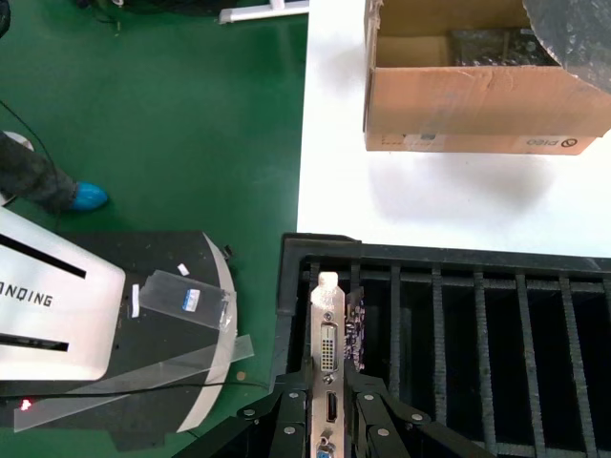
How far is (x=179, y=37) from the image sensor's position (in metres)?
1.653

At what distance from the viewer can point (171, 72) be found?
5.182 feet

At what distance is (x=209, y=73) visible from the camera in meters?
1.554

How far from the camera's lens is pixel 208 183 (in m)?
1.357

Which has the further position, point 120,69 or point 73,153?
point 120,69

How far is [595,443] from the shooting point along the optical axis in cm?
30.6

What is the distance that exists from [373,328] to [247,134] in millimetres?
1143

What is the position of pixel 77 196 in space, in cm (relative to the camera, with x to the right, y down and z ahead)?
(-80.8, -12.5, 130.4)

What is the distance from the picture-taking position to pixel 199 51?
1.609 m

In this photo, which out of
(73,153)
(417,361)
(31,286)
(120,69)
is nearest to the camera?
(417,361)

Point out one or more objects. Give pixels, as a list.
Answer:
- bracket [329, 334]

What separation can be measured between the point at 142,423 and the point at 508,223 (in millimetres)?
879

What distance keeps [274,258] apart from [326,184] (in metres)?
0.705

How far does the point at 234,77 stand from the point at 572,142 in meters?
1.325

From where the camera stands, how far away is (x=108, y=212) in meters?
1.352

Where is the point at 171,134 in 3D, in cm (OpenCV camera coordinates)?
(-53.2, -38.1, 145.7)

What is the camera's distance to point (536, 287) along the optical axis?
354mm

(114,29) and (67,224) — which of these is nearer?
(67,224)
